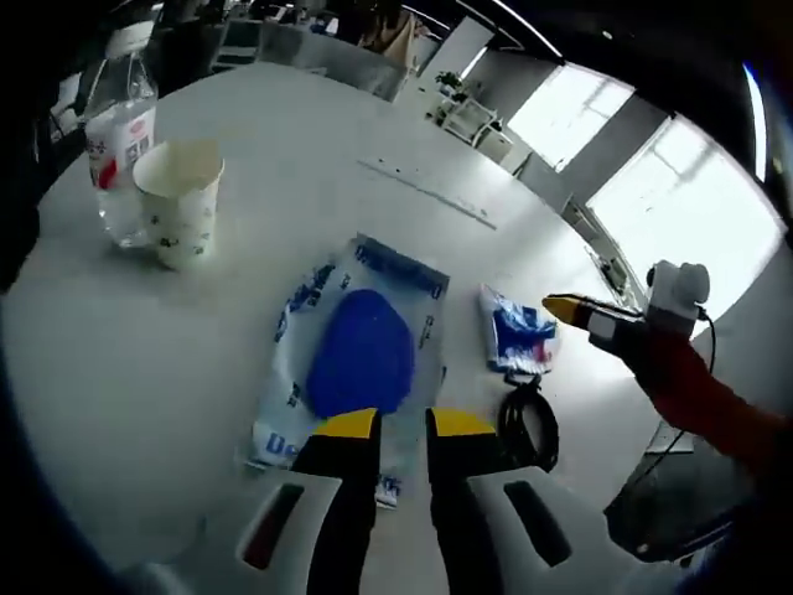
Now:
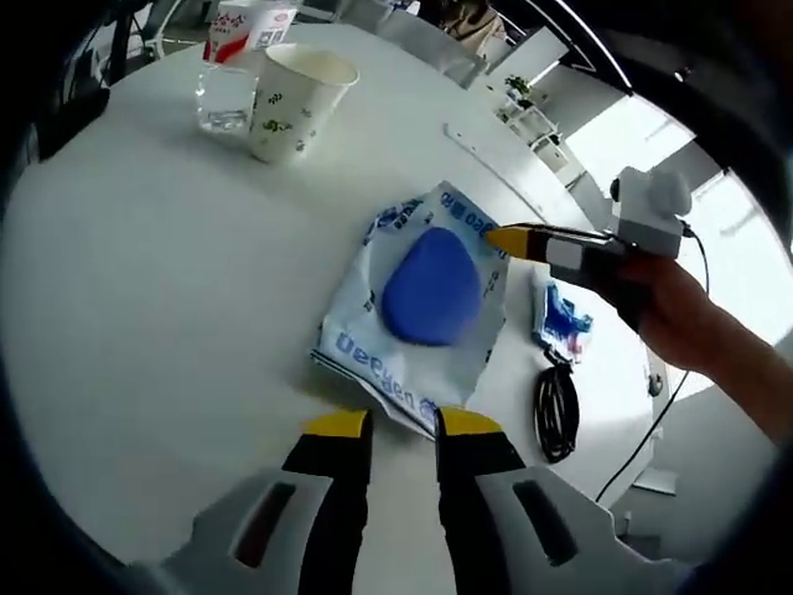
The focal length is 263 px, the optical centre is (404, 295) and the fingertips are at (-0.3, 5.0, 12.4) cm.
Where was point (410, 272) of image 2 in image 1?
[332, 350]
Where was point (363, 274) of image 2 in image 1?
[281, 371]
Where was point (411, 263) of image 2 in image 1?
[332, 340]
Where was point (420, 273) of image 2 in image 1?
[343, 348]
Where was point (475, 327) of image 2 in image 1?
[412, 386]
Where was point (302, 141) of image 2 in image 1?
[198, 246]
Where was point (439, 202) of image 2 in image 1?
[354, 260]
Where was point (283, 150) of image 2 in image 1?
[183, 258]
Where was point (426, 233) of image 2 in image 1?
[344, 301]
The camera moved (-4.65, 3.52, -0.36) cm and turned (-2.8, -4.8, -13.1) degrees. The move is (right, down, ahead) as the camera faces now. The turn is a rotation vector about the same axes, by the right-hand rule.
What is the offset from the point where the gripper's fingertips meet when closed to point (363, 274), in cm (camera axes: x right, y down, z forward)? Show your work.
In image 1: (281, 371)
Lens distortion: too large to triangulate
Depth ≈ 15.5 cm
Right of the camera = (x - centre x) · depth / focal length = (363 - 404) · 15.5 / 263 = -2.4 cm
Down from the camera = (y - centre y) · depth / focal length = (274 - 295) · 15.5 / 263 = -1.2 cm
From the fingertips = (right, down, depth) - fingertips = (-2.4, -1.2, 15.5) - (-0.3, 5.0, 12.4) = (-2.1, -6.2, 3.1) cm
Between the fingers? no
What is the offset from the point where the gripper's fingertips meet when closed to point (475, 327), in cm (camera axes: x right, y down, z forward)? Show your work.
In image 1: (412, 386)
Lens distortion: small
Corrected for the turn = (412, 386) rotated by (2.8, 4.8, 13.1) degrees = (414, 374)
Shift in x = 414 - 475 = -61 px
Pixels from centre = 414 - 404 = 10 px
Depth = (focal length · move right - pixels from centre · move ahead) / shift = (263 · (-4.65) - 10 · (-0.36)) / (-61) = (-1222.95 - (-3.6)) / (-61) = -1219.35 / (-61) = 20.0 cm
Right of the camera ≈ 5.6 cm
Down from the camera ≈ 2.5 cm
From the fingertips = (right, down, depth) - fingertips = (5.6, 2.5, 20.0) - (-0.3, 5.0, 12.4) = (5.9, -2.5, 7.6) cm
Between the fingers? no
